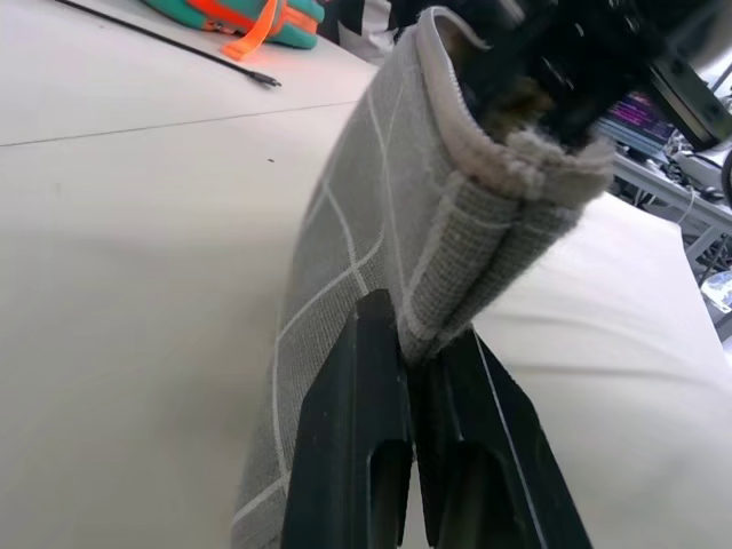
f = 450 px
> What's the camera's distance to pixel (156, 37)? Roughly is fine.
about 17 inches
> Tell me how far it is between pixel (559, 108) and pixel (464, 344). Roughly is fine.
about 5 inches
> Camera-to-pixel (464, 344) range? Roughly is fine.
about 3 inches
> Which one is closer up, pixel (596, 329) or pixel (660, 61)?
pixel (660, 61)
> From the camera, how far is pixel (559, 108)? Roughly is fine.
about 6 inches
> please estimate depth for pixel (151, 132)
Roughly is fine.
about 11 inches
